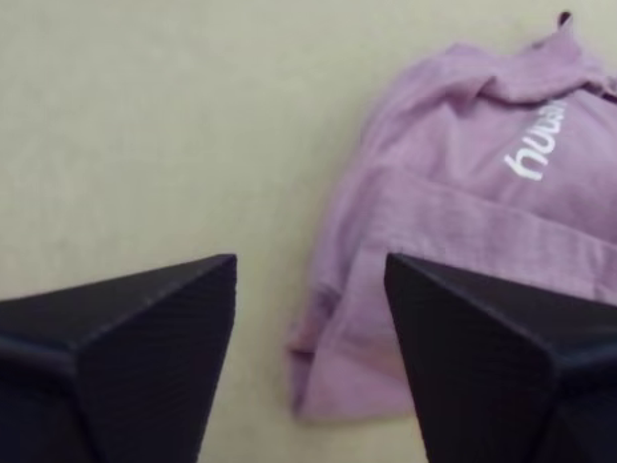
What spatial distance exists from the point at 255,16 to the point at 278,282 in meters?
0.13

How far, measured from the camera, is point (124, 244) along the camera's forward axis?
0.570 ft

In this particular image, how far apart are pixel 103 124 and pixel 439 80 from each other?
0.14 metres

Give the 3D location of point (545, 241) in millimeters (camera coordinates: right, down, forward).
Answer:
(85, 6, 149)

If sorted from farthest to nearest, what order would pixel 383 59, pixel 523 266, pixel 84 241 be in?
1. pixel 383 59
2. pixel 84 241
3. pixel 523 266

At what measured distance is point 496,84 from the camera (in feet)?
0.61

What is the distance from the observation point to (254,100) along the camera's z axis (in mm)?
199

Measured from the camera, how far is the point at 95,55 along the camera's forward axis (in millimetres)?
182

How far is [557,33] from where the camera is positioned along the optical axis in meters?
0.22

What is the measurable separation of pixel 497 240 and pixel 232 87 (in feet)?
0.43

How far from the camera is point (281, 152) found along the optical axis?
19.8cm

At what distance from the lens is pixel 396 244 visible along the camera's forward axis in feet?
0.49

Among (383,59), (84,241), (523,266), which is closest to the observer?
(523,266)

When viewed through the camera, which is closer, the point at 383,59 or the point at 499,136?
the point at 499,136

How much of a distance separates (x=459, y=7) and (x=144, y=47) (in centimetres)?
18.7

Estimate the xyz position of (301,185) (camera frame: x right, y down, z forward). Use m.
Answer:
(-0.003, -0.020, 0.197)

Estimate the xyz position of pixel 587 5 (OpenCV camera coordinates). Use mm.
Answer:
(229, -173, 287)

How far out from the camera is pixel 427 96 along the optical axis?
170mm

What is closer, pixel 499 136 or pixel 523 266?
pixel 523 266

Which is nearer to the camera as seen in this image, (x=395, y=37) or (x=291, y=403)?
(x=291, y=403)

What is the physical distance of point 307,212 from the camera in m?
0.20

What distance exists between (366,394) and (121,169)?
0.13m

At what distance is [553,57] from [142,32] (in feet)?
0.73
